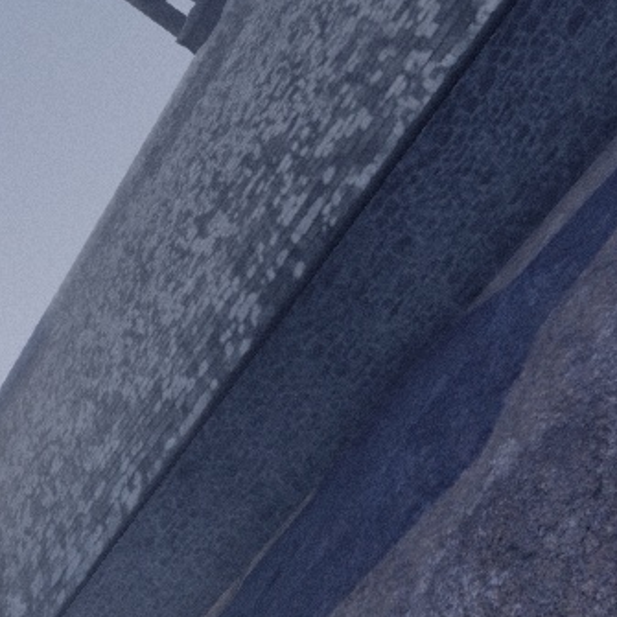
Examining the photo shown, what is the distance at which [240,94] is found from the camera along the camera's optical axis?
48.4 feet

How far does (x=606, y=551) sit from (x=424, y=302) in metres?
7.07

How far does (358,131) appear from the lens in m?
11.0

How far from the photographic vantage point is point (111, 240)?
60.1ft

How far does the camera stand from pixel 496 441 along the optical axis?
699 centimetres

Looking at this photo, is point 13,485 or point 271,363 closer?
point 271,363

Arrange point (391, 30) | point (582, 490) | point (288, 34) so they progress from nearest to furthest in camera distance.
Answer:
point (582, 490), point (391, 30), point (288, 34)

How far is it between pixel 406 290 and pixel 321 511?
176 inches

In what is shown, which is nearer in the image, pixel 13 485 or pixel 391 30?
pixel 391 30

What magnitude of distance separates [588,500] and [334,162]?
7962mm

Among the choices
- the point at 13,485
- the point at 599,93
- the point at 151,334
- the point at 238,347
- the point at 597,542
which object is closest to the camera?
the point at 597,542

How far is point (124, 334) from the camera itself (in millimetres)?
15998

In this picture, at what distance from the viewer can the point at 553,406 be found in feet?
20.7

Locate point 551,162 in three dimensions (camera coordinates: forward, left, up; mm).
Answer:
(9996, -4251, 2573)

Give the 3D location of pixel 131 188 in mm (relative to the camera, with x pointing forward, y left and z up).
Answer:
(18123, 5468, 3784)

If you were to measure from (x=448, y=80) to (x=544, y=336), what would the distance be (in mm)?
4784

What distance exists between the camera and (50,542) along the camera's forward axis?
1646cm

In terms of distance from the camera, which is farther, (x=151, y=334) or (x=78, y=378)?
(x=78, y=378)

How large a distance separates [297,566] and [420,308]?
5.09m

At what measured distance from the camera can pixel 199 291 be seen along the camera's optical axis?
13.8 meters

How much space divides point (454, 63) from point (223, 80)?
796 centimetres

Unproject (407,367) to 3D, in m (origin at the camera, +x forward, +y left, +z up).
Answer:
(11.77, -1.98, -1.11)

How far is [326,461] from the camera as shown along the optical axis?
1282 cm
